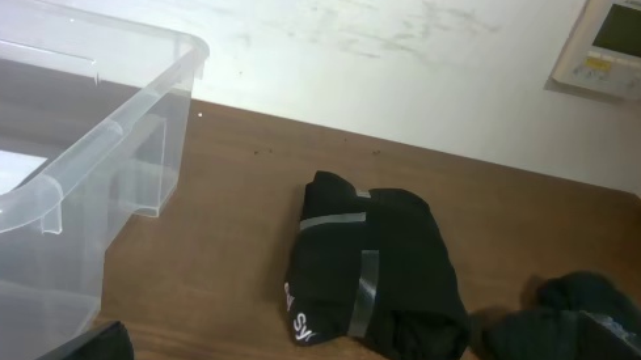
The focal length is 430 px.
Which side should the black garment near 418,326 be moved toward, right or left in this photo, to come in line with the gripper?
left
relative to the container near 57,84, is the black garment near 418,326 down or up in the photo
down
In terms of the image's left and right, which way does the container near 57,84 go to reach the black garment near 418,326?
right
